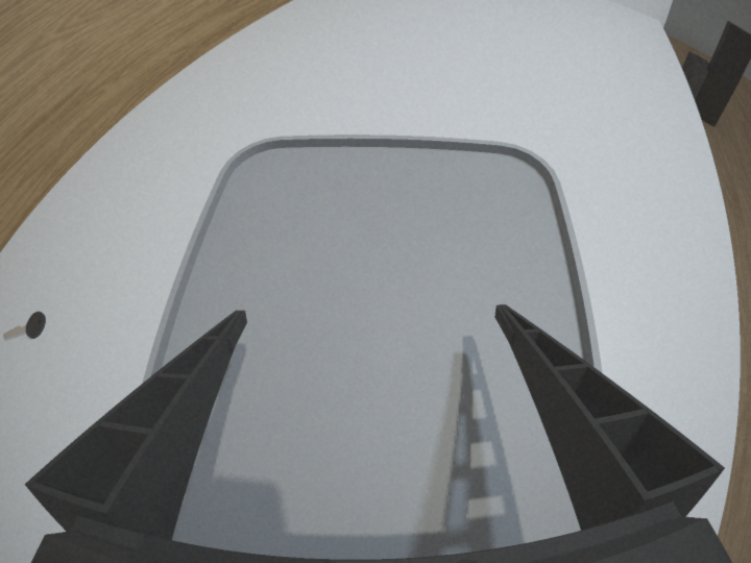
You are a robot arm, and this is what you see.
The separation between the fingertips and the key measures 24.6 cm.
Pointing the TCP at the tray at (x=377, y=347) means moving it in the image down.
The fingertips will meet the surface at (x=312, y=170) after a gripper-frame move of 3.8 cm left, 4.0 cm up and 12.1 cm forward.
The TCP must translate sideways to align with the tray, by 0.3 cm right.
